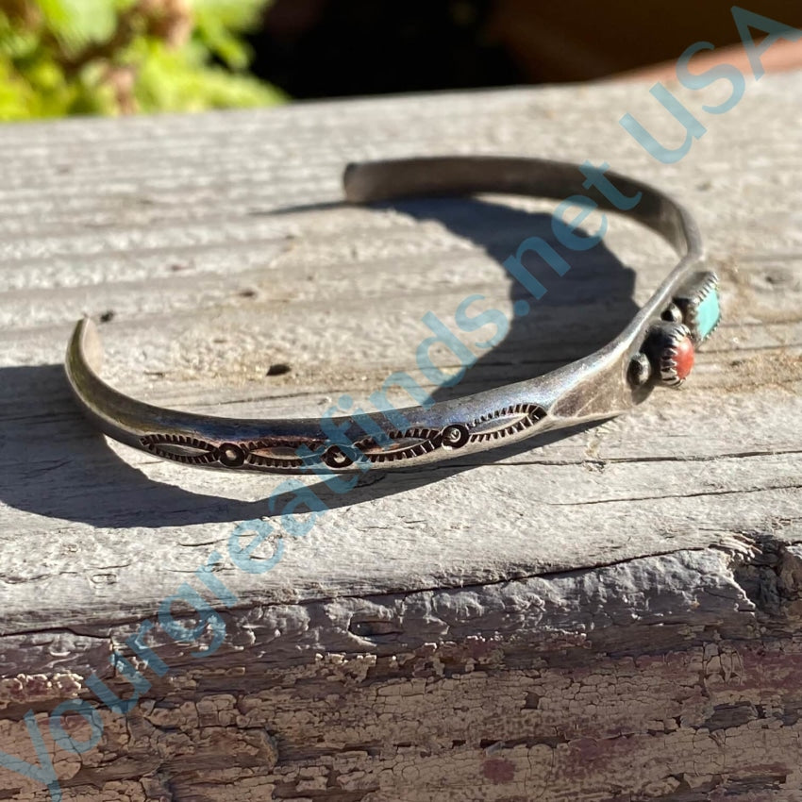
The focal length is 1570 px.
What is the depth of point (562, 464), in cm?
13.3
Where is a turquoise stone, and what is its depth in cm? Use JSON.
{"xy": [708, 314], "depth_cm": 14.7}
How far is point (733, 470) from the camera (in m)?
0.13
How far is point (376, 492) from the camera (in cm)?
13.0
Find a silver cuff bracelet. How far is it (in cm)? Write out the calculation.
Pixel: (461, 416)
Opposite edges: (103, 430), (711, 275)
Apparent size = sqrt((711 - 103)**2 + (430 - 275)**2) = 627 px
True size ~ 5.4 cm
Depth = focal length * true size / apparent size = 1570 * 5.4 / 627 = 13.5 cm
